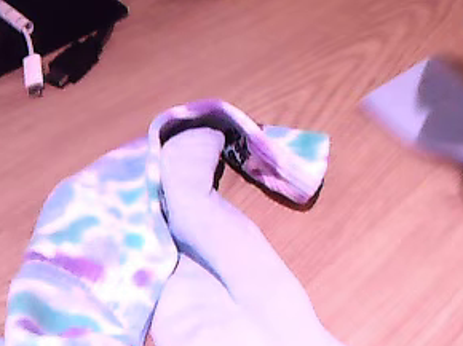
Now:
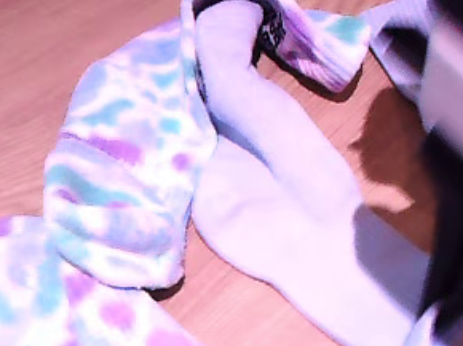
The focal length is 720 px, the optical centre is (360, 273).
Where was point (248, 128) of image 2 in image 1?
[208, 252]
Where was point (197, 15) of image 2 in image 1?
[163, 143]
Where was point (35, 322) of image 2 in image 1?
out of view
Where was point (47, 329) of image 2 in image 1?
out of view
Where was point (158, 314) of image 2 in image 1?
out of view
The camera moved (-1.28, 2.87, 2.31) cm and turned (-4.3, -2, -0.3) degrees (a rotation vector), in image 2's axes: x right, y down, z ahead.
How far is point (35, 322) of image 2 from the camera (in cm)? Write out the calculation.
Match in image 1: out of view, so can't triangulate
Estimated depth: about 30.6 cm
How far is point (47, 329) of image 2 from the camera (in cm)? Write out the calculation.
Match in image 1: out of view, so can't triangulate
Estimated depth: about 30.6 cm
